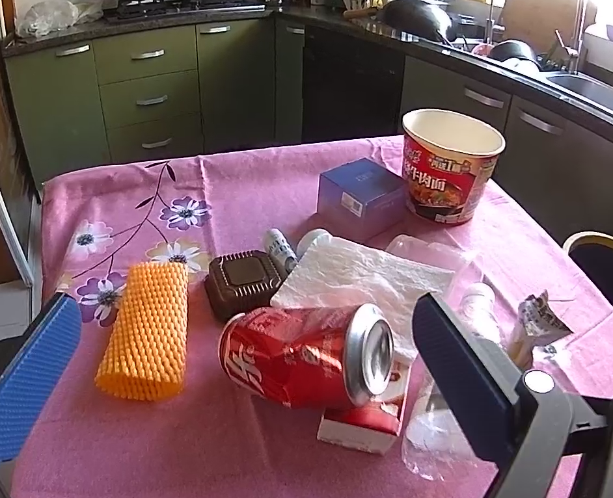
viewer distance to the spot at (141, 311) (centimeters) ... 30.8
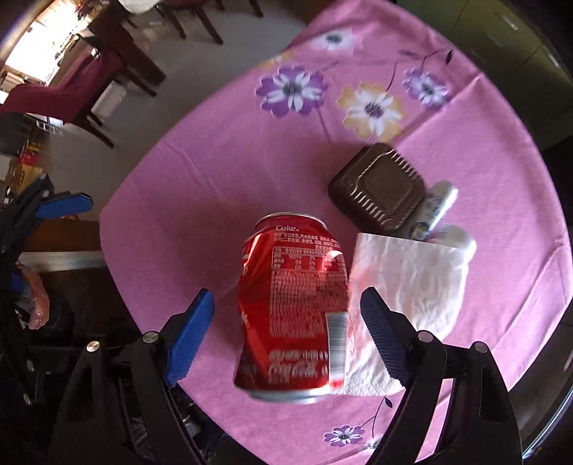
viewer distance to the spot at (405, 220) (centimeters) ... 14.0
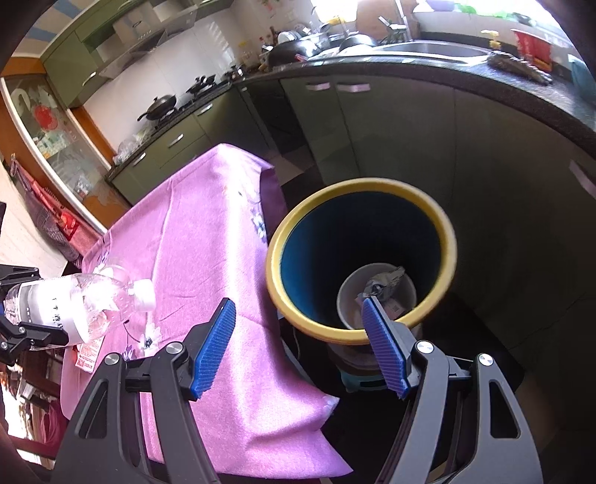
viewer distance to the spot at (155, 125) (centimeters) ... 160.5
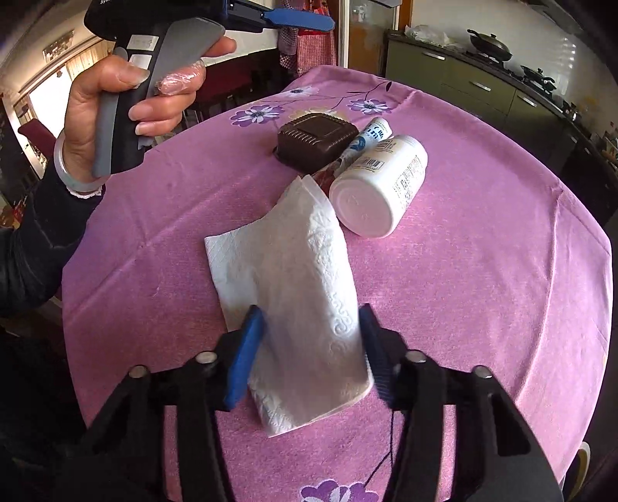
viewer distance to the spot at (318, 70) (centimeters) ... 35.3
